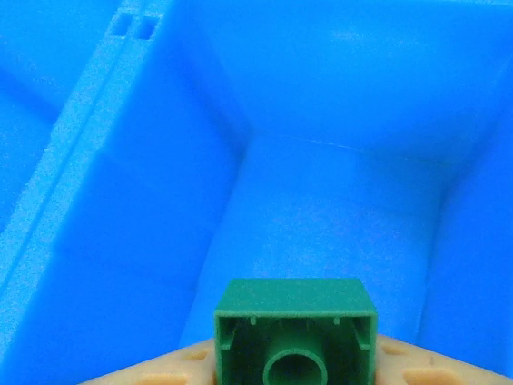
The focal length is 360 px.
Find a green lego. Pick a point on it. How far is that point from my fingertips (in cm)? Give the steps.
Where the fingertips would meet: at (295, 352), depth ≈ 9.3 cm
Green lego: at (294, 349), depth ≈ 6.9 cm
Forward = object depth - fingertip depth = 6.9 - 9.3 = -2.4 cm
Right of the fingertips ≈ -0.1 cm
Down from the fingertips ≈ -1.0 cm
Straight-line distance = √(forward² + right² + down²) = √((-2.4)² + (-0.1)² + (-1.0)²) = 2.6 cm
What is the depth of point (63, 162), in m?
0.12
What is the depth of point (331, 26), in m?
0.14
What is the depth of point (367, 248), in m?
0.20
